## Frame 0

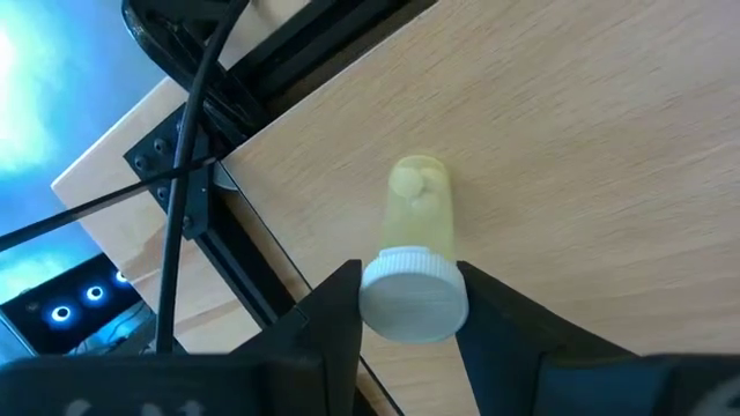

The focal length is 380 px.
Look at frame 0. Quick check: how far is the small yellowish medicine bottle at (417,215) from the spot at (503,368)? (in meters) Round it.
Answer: 0.05
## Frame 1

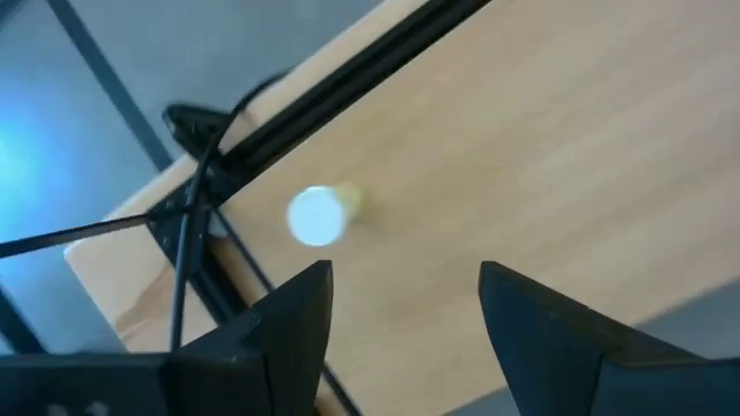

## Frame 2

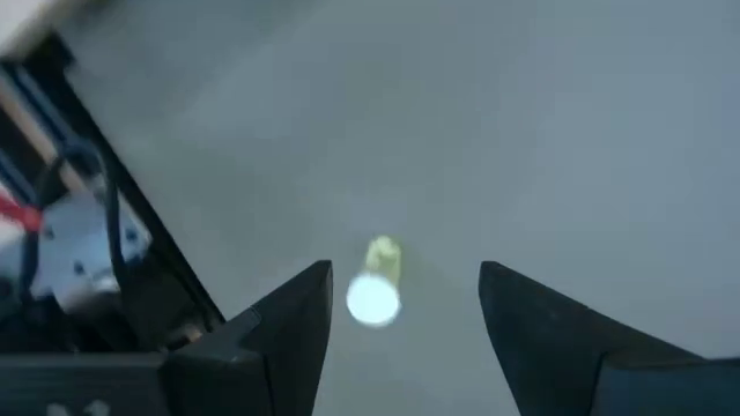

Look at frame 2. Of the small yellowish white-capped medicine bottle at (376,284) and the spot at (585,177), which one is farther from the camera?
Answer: spot at (585,177)
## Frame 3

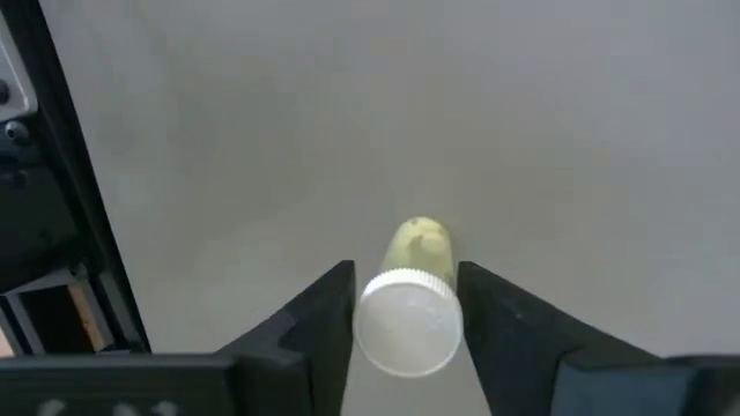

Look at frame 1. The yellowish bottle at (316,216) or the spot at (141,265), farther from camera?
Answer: spot at (141,265)
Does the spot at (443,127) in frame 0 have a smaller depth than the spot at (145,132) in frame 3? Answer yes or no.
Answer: Yes
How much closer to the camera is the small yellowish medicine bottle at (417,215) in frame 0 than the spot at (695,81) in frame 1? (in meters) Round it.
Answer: 0.08
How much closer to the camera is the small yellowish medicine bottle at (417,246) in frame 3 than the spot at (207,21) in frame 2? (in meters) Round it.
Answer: 0.09
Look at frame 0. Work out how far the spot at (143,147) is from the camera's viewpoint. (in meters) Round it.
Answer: 0.20
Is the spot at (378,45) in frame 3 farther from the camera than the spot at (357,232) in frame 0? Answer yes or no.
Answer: No
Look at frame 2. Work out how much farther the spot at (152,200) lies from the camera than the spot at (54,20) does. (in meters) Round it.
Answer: 0.06
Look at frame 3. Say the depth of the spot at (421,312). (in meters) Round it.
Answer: 0.08
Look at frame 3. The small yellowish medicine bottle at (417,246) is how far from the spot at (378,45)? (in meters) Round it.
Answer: 0.07
